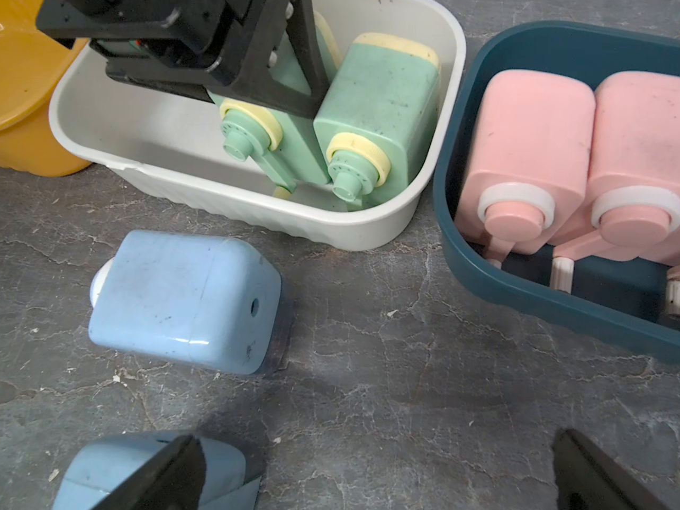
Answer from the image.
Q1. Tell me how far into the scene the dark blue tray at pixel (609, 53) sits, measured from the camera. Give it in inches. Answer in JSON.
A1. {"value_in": 8.6}

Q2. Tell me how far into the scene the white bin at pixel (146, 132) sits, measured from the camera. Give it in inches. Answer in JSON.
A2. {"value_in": 11.4}

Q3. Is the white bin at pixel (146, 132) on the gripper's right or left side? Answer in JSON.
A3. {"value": "left"}

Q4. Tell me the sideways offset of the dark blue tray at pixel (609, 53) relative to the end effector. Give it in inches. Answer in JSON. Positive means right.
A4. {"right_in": 5.6}

